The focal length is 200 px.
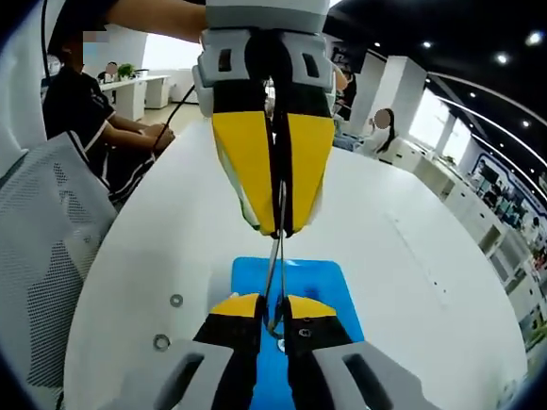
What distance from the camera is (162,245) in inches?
9.32

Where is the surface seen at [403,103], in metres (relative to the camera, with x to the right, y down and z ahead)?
(2.755, -2.182, 3.189)

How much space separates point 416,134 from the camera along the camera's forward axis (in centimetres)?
380.9

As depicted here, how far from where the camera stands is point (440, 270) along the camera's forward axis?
0.327 metres

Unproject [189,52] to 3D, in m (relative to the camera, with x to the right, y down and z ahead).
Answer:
(-1.866, -3.365, 3.144)

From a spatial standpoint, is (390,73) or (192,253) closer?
(192,253)

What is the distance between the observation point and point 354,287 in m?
0.259

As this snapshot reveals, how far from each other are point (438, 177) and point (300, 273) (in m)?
3.404

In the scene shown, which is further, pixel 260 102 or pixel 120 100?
pixel 120 100

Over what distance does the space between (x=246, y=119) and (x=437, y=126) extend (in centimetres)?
600.0

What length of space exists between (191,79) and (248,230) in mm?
4672

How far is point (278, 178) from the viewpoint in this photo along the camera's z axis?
8.1cm

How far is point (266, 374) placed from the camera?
0.466 ft

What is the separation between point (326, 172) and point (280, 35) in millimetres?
494

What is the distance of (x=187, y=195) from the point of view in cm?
33.1

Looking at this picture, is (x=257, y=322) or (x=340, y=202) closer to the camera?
(x=257, y=322)

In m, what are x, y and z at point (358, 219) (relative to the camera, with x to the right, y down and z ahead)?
(0.186, 0.031, 0.408)

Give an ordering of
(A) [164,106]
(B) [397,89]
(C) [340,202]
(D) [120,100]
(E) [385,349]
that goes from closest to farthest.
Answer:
1. (E) [385,349]
2. (C) [340,202]
3. (D) [120,100]
4. (B) [397,89]
5. (A) [164,106]

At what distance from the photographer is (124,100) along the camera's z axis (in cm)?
223.0

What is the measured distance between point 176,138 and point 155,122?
298.1 centimetres

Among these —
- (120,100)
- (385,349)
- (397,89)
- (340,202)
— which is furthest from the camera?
(397,89)

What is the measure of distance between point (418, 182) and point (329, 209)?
0.800 meters

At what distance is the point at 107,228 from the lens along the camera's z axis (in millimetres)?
237
